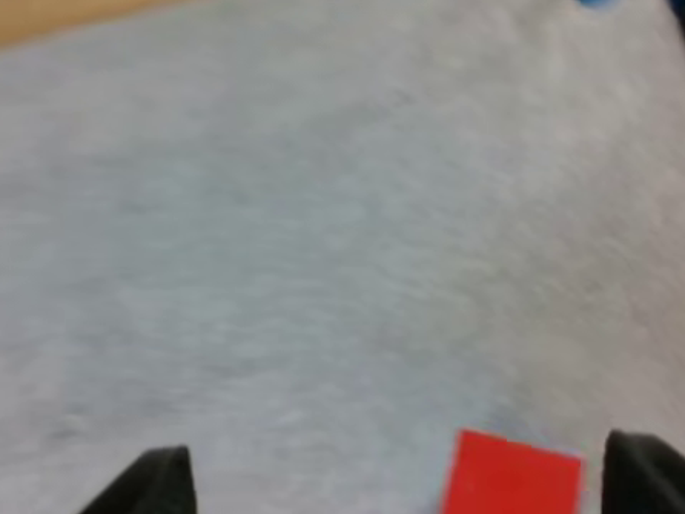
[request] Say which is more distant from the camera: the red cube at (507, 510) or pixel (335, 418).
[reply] Pixel (335, 418), by depth.
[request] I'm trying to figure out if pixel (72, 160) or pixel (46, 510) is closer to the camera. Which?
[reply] It's pixel (46, 510).
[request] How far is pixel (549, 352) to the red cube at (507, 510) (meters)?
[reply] About 0.106 m.
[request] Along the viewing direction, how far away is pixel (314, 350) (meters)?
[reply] It's 0.384 m away.
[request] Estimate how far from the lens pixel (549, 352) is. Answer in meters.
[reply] Close to 0.371 m.
